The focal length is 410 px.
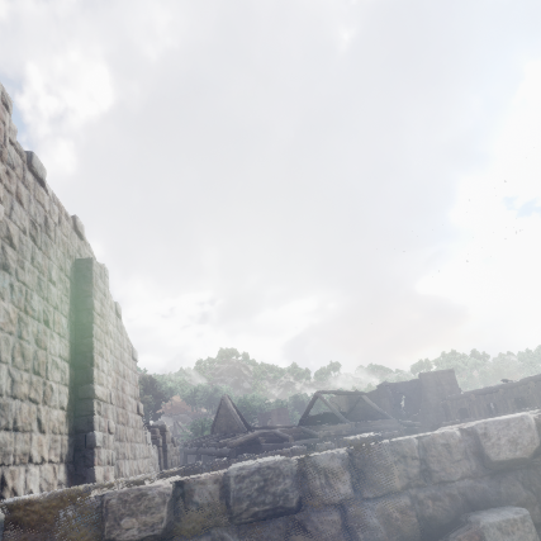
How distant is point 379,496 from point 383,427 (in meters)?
33.4

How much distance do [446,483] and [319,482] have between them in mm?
1170

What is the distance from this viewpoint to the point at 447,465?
3812mm

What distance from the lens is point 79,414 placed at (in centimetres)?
799

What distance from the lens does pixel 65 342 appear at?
8.04 meters

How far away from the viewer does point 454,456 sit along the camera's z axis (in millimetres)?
3852

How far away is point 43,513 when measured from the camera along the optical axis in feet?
10.9

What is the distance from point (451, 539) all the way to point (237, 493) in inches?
71.4

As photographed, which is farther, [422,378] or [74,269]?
[422,378]

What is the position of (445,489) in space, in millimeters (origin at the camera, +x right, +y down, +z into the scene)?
(1588, 2021, 3722)

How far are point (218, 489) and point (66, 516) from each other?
1339 mm

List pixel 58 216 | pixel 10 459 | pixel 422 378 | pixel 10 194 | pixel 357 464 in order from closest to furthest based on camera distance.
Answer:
pixel 357 464, pixel 10 459, pixel 10 194, pixel 58 216, pixel 422 378

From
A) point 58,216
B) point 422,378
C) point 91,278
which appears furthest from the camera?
point 422,378

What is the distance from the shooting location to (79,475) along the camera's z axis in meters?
7.52

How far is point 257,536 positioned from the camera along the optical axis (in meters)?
3.42

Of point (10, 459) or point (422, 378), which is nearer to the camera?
point (10, 459)

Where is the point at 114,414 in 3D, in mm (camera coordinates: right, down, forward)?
(-4341, 4032, 10783)

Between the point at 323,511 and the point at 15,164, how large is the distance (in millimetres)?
7291

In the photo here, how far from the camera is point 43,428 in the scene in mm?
6598

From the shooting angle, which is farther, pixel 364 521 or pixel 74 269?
pixel 74 269

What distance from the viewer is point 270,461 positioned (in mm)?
3652

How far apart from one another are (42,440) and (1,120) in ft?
17.0

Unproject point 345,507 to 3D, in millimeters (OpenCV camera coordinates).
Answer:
(661, 2141, 3586)
